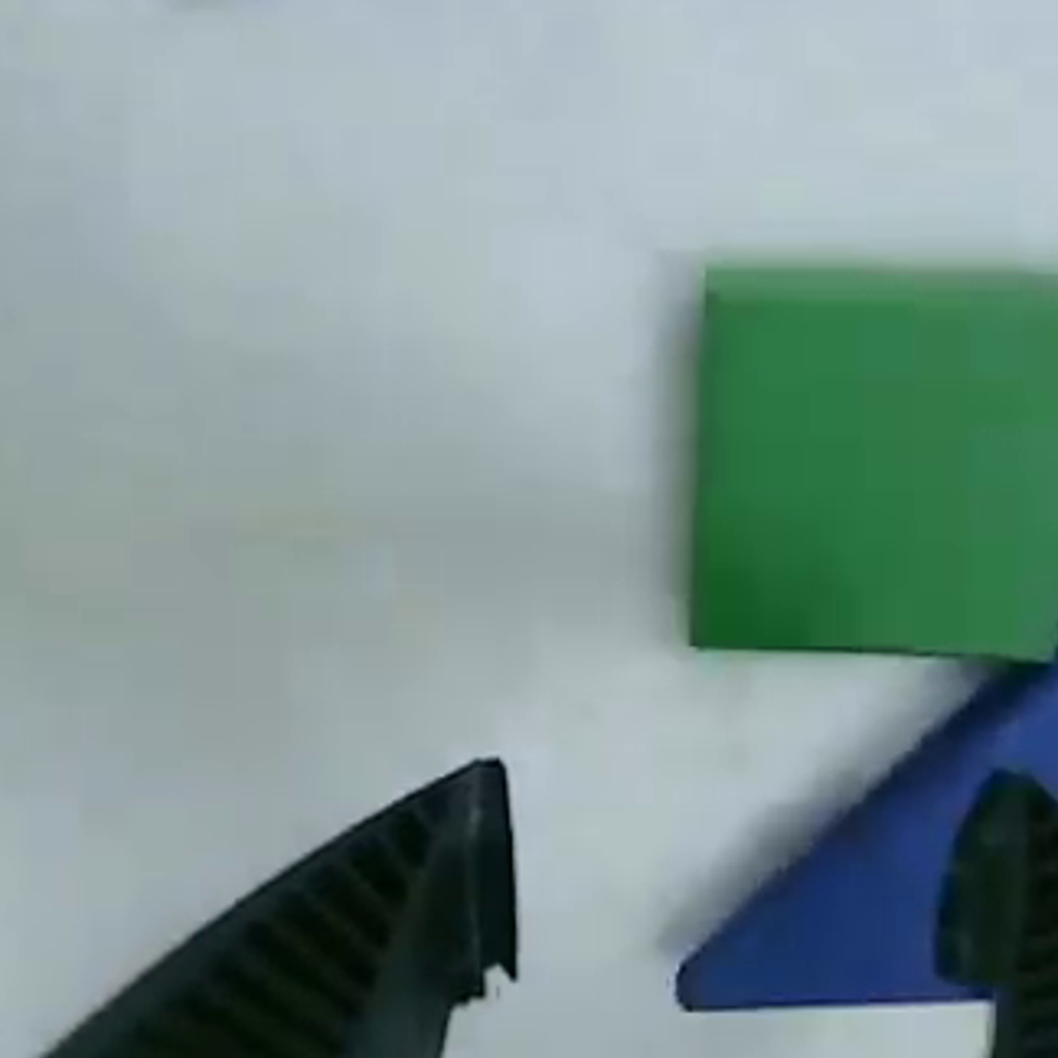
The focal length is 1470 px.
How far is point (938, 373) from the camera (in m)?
0.13
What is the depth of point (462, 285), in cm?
13.8
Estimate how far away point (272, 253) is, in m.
0.14
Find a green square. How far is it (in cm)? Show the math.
Pixel: (899, 422)
Endpoints: (896, 647), (909, 272)
Apparent size = √((909 − 896)² + (647 − 272)²) = 375 px
Real size ≈ 3.5 cm
Distance from the camera = focal length × real size ÷ apparent size = 1470 × 3.5 ÷ 375 = 13.7 cm
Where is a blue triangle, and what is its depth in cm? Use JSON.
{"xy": [834, 935], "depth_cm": 15.5}
